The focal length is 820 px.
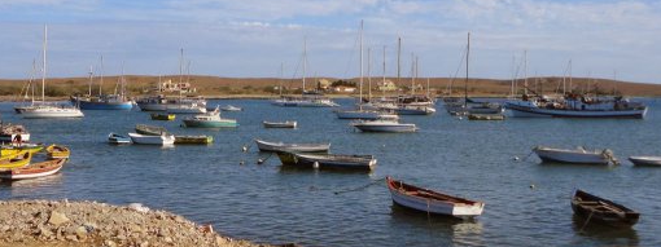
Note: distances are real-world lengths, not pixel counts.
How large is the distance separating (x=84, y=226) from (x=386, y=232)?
1151 cm

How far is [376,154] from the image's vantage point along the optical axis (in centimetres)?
6167

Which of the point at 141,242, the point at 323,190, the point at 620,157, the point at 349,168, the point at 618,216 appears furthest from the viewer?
the point at 620,157

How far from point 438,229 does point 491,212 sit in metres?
4.64

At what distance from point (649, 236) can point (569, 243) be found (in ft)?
11.9

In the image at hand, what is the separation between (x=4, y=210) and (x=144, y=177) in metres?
22.0

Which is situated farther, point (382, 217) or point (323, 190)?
point (323, 190)

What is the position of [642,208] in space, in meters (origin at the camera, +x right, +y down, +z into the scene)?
(13.18, 3.62, 34.98)

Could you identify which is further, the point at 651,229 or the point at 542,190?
the point at 542,190

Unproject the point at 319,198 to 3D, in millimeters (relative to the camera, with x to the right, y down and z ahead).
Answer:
(-499, 3389, 37135)

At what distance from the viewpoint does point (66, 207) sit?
80.0 ft

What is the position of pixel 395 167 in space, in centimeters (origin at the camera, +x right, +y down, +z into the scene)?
(414, 279, 5221)

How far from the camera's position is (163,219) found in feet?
79.9

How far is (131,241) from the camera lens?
781 inches

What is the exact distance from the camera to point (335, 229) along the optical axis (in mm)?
29080

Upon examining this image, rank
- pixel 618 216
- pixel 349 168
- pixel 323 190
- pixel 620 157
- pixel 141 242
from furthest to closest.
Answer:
pixel 620 157 > pixel 349 168 > pixel 323 190 > pixel 618 216 > pixel 141 242

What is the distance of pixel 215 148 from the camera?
65.5 m

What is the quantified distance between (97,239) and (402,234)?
11.8m

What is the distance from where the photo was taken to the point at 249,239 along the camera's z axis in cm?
2680

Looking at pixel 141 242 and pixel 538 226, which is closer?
pixel 141 242

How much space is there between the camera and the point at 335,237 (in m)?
27.6

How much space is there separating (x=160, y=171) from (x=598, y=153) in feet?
90.1

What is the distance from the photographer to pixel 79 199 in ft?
118
